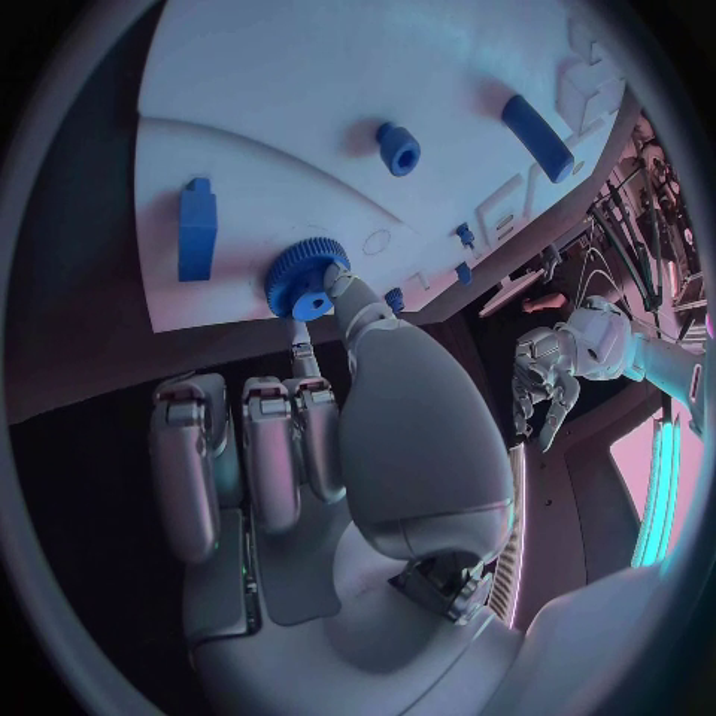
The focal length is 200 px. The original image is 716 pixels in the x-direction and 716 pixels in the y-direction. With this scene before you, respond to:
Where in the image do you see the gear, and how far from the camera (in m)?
(306,281), 0.117 m

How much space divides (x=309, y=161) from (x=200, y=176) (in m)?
0.041

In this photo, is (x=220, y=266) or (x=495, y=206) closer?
(x=220, y=266)

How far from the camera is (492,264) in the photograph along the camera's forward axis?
33.9 cm

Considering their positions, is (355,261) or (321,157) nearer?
(321,157)

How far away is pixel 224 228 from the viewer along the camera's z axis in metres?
0.073

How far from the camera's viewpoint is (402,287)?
0.778 ft

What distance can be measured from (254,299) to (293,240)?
4.8cm

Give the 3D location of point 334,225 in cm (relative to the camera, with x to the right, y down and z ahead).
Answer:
(-1.0, -6.1, 10.6)

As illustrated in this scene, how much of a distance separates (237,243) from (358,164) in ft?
0.210

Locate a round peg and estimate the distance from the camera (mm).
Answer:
(397, 146), 52 mm

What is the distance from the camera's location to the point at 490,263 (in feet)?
1.045

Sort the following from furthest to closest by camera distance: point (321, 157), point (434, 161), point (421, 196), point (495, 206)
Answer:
point (495, 206)
point (421, 196)
point (434, 161)
point (321, 157)

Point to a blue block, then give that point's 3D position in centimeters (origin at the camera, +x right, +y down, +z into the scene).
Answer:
[197, 230], at (-4.6, -3.0, 4.5)

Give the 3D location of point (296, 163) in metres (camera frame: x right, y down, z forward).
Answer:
(-0.022, -0.062, 0.064)

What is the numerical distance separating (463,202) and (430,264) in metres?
0.087

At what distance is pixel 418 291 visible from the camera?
0.283 metres

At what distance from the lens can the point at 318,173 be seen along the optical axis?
7.3 centimetres

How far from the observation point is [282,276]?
0.355ft

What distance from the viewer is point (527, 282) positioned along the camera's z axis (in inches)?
44.51

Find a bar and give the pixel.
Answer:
(536,139)
